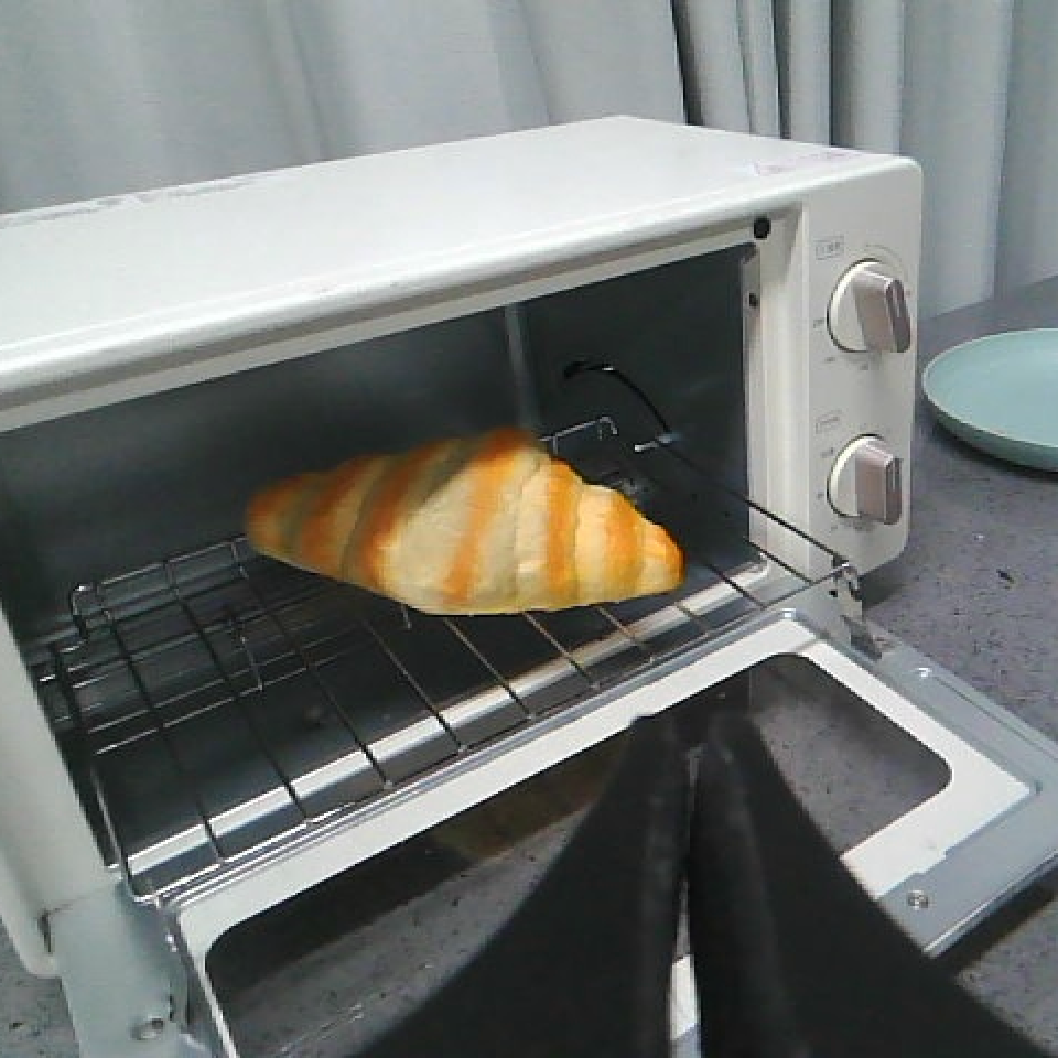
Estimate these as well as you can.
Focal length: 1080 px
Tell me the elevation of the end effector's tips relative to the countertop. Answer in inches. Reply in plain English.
To bring its tips level with the countertop, the hand must descend 8.2 inches.

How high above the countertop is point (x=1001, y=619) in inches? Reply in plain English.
Relative to the countertop, the height of point (x=1001, y=619) is 0.0 inches.

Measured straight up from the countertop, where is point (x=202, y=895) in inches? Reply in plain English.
Relative to the countertop, the height of point (x=202, y=895) is 1.7 inches.

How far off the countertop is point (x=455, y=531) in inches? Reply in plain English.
Relative to the countertop, the height of point (x=455, y=531) is 4.6 inches.

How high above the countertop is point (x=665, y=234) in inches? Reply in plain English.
Measured up from the countertop, point (x=665, y=234) is at 8.0 inches.

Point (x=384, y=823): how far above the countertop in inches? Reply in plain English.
Relative to the countertop, the height of point (x=384, y=823) is 1.4 inches.

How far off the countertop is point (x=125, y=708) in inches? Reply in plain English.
Relative to the countertop, the height of point (x=125, y=708) is 1.4 inches.

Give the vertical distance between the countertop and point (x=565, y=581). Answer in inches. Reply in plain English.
Measured up from the countertop, point (x=565, y=581) is at 3.8 inches.

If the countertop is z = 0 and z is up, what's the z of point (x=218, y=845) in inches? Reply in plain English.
Point (x=218, y=845) is 1.8 inches above the countertop.

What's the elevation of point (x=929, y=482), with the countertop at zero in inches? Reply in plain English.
Relative to the countertop, the height of point (x=929, y=482) is 0.0 inches.

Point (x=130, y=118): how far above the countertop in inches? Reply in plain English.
Measured up from the countertop, point (x=130, y=118) is at 9.2 inches.

